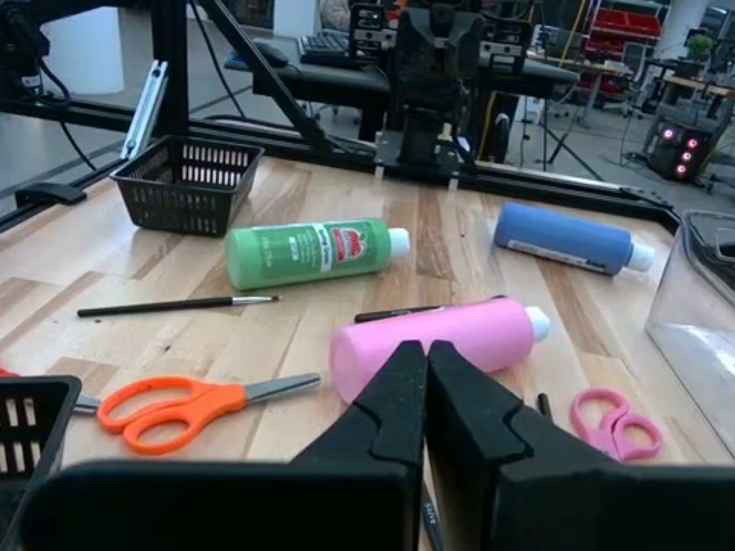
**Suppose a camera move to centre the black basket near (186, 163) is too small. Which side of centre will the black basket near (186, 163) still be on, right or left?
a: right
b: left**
b

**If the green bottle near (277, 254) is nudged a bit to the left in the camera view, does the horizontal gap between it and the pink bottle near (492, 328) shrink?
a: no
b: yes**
a

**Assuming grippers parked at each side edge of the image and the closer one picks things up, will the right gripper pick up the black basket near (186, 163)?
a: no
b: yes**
a

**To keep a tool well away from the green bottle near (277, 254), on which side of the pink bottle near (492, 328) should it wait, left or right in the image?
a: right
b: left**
a

